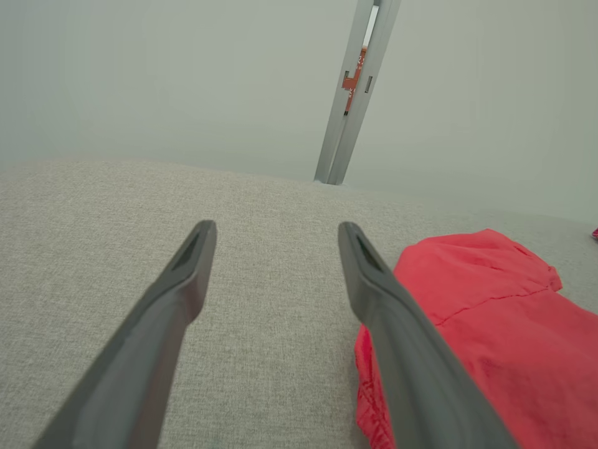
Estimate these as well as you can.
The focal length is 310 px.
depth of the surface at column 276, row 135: 70.8 cm.
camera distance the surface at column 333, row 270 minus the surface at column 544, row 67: -39.9 cm.
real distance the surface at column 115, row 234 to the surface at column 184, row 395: 16.7 cm.
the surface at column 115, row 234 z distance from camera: 26.8 cm.
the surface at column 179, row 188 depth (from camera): 36.0 cm.
